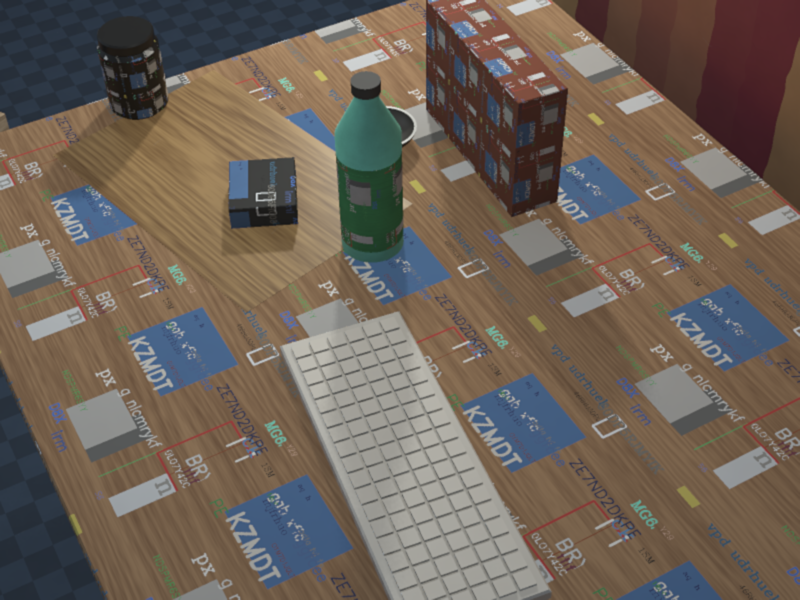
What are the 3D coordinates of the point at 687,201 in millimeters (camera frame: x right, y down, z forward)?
(328, -112, 1448)

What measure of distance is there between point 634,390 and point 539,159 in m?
0.289

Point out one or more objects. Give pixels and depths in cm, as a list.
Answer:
- keyboard (409, 468): 117.5 cm
- bottle (369, 174): 129.7 cm

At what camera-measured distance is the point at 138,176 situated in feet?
4.905

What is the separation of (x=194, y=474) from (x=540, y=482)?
0.323 m

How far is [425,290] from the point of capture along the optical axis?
4.449 feet

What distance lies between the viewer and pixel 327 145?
1.530 meters

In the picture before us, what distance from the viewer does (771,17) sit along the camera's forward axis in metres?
1.453

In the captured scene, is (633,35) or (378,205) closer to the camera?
(378,205)

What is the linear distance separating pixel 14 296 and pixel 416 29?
65.6 centimetres

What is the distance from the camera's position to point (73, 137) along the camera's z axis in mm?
1549

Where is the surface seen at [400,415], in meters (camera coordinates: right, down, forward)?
(0.000, 0.110, 1.216)

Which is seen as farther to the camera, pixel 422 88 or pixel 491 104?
pixel 422 88

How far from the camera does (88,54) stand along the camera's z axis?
2.942 m

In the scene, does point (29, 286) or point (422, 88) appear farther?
point (422, 88)

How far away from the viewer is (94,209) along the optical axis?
1.456 meters

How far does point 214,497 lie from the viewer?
1173 millimetres

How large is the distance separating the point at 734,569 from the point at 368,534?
0.322m
